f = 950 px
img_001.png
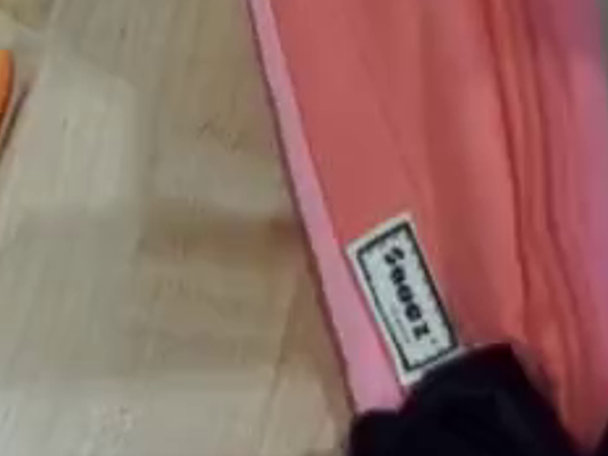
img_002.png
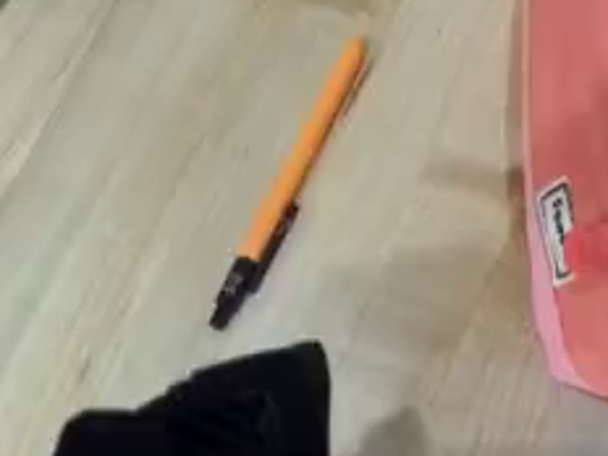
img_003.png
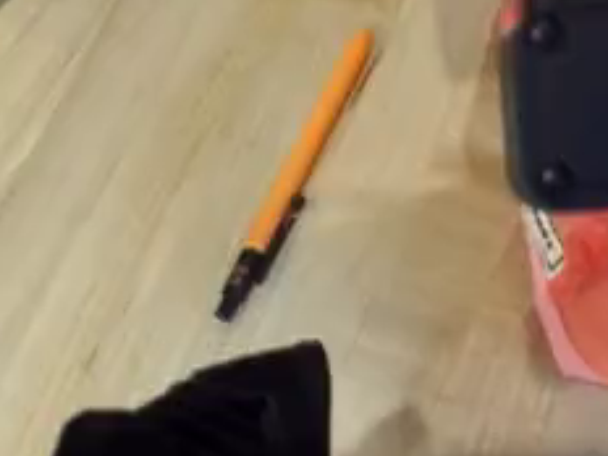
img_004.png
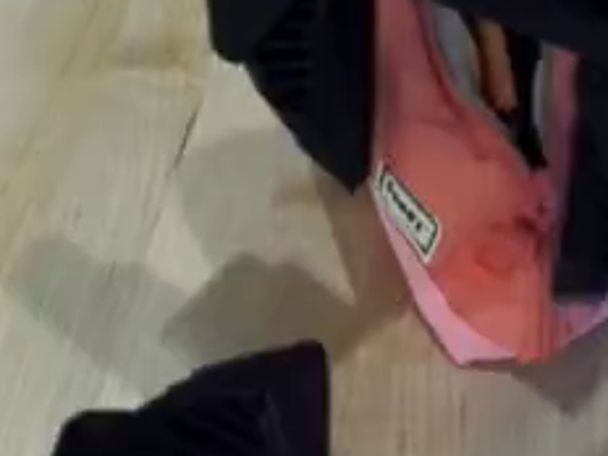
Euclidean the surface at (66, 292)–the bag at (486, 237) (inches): 6.8
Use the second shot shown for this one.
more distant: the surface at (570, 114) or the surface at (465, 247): surface at (465, 247)
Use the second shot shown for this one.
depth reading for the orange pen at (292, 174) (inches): 16.7
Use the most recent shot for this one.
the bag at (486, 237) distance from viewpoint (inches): 12.2
